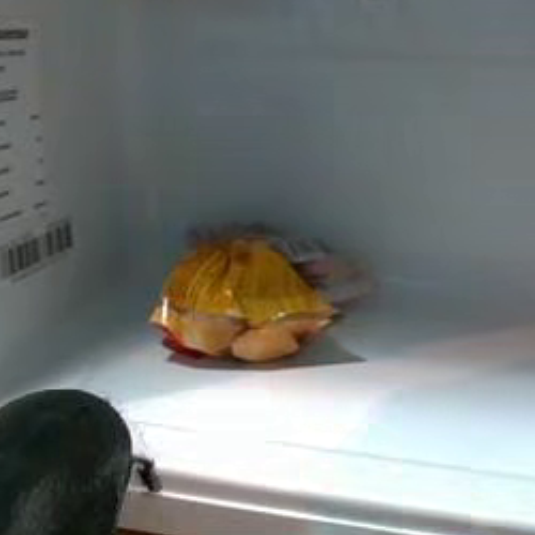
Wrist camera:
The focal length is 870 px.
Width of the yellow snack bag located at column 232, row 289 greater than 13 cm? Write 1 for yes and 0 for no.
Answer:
0
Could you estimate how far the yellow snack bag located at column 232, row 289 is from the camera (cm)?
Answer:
Approximately 42.8 cm.
